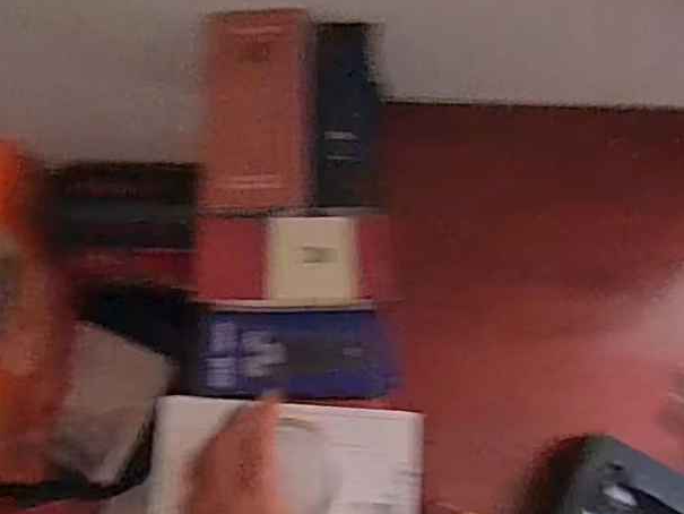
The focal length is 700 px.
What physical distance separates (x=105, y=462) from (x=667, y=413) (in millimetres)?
741

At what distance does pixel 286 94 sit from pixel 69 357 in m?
0.624

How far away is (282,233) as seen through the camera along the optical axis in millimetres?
578

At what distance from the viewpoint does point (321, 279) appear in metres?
0.586

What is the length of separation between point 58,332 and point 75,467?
0.195 m

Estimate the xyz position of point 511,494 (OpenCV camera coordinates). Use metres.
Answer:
(0.171, 0.240, 0.715)

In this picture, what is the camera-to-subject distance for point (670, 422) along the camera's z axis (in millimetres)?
716

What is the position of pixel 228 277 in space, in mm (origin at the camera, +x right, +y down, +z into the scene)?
(-95, 17, 579)

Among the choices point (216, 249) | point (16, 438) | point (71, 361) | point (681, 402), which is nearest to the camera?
point (216, 249)

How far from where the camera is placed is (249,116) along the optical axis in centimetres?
61.8

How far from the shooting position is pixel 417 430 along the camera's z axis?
576 mm

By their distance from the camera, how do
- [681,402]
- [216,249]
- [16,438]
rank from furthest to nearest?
1. [16,438]
2. [681,402]
3. [216,249]

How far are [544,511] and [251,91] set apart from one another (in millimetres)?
477

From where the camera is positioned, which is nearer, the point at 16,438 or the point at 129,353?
the point at 16,438

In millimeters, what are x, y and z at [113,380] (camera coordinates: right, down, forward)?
(-349, 188, 1049)

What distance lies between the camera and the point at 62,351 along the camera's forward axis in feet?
3.361

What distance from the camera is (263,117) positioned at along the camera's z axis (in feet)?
2.030

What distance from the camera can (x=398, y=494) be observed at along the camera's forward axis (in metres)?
0.566

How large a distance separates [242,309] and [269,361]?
0.164 feet

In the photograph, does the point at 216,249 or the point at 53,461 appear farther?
the point at 53,461

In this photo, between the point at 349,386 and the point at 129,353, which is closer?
the point at 349,386

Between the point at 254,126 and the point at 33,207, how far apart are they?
53.9 cm

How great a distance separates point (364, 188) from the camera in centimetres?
69.6
